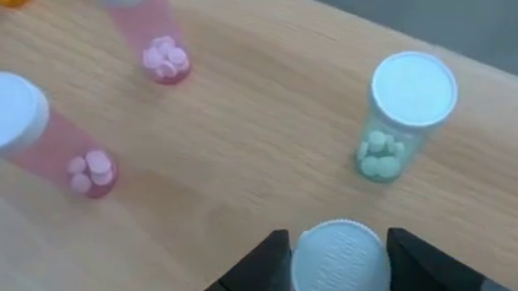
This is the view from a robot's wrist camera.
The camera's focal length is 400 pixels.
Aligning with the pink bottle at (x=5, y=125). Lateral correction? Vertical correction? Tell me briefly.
Go 99 mm left and 29 mm up.
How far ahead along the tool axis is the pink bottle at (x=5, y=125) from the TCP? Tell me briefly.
Around 18 mm forward.
